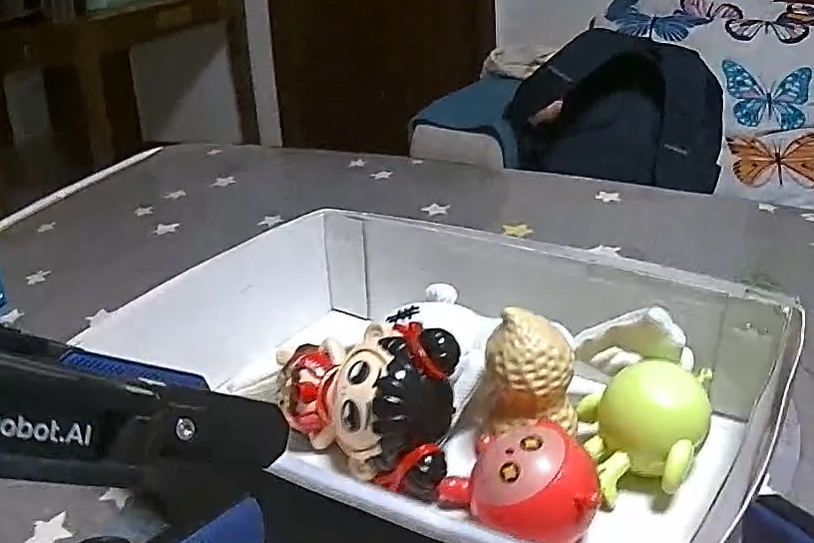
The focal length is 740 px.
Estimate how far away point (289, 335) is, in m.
0.44
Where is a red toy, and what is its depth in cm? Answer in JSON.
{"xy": [532, 486], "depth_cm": 25.5}
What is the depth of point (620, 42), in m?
1.30
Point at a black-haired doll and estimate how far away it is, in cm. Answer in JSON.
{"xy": [382, 396], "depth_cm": 29.7}
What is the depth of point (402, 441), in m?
0.30
